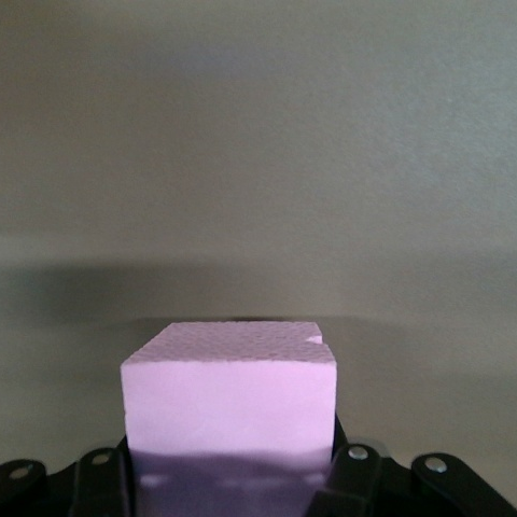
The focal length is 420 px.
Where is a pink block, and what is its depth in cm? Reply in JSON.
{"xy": [231, 401], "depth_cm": 10.7}
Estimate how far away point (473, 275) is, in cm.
20.0
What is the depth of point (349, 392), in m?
0.21
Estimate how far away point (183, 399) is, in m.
0.11
